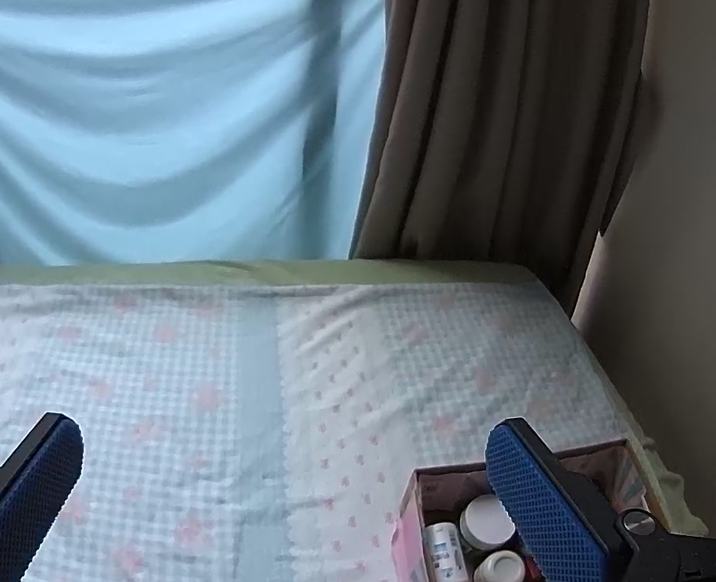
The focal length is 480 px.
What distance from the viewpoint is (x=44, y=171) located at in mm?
966

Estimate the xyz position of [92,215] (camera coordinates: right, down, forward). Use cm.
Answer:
(-65.7, -19.2, 106.3)

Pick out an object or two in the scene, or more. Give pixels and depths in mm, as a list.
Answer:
- bed [209, 399]: 682 mm

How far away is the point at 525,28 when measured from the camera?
0.81 meters

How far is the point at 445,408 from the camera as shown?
0.72m

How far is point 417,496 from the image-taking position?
495 millimetres

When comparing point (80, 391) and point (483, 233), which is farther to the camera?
point (483, 233)

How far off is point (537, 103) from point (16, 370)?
3.663ft

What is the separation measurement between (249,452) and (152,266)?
482 mm

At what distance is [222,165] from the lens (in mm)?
1068

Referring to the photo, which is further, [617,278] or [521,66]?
[617,278]

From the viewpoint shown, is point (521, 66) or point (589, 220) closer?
point (521, 66)

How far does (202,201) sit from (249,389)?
23.04 inches

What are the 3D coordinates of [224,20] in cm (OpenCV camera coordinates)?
(-26.4, -57.4, 87.6)

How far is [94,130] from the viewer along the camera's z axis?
0.94 meters

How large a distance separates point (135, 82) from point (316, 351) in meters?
0.71

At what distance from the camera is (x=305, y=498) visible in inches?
22.74

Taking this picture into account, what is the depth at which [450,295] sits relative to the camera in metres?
0.94
